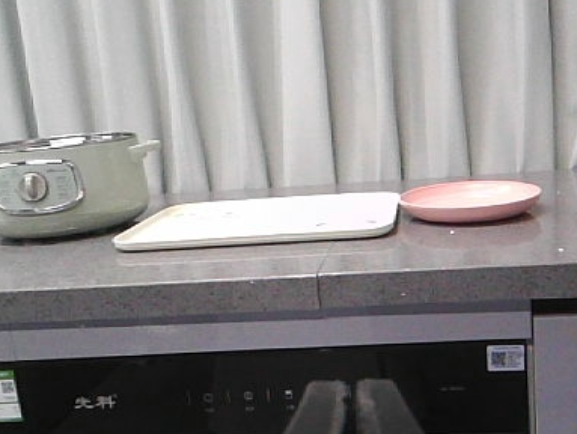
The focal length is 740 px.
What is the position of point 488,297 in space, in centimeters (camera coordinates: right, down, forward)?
(21.4, 8.6, 78.1)

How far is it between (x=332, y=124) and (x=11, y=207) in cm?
60.1

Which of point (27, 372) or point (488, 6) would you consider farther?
point (488, 6)

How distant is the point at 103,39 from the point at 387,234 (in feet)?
2.53

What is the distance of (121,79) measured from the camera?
1476mm

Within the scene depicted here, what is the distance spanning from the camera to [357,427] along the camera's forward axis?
100 millimetres

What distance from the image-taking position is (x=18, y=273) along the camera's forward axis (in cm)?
95.8

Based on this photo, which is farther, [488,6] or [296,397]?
[488,6]

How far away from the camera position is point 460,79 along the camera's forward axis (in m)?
1.36

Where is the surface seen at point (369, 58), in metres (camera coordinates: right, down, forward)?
(0.150, -0.293, 1.383)

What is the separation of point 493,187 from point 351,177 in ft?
1.28

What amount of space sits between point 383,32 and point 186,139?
429mm

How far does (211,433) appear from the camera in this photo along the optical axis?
0.89m

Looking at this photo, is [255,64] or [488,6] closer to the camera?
[488,6]

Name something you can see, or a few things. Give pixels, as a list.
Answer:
- tray [264, 220]

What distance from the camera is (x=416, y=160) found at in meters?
1.43

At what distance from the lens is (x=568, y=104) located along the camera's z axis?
1.35 m

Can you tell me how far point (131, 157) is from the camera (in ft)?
3.82
